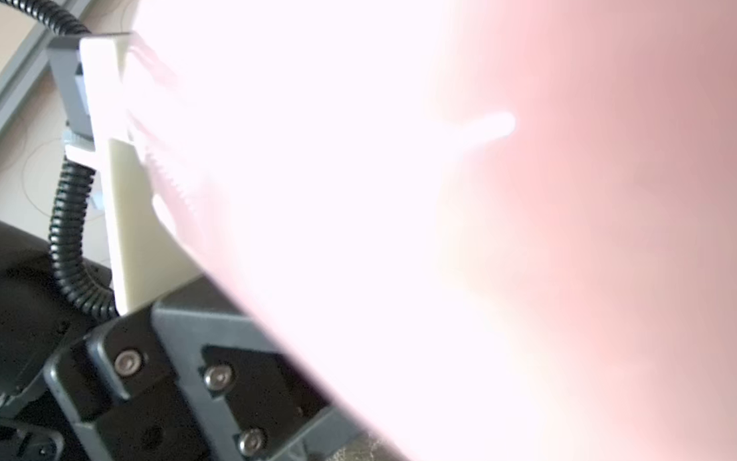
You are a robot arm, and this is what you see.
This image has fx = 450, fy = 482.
the spot at (152, 378) z-depth:
13.6cm
distance from camera to the spot at (125, 347):
13.5cm
range to the spot at (197, 426):
14.2cm
depth to the spot at (133, 356):
13.5cm
the spot at (161, 309) depth value:
13.5cm
the spot at (165, 315) z-depth:
13.3cm
dist the spot at (197, 426) to the spot at (220, 437):
1.0cm
the spot at (220, 437) depth from viewpoint:
13.7cm
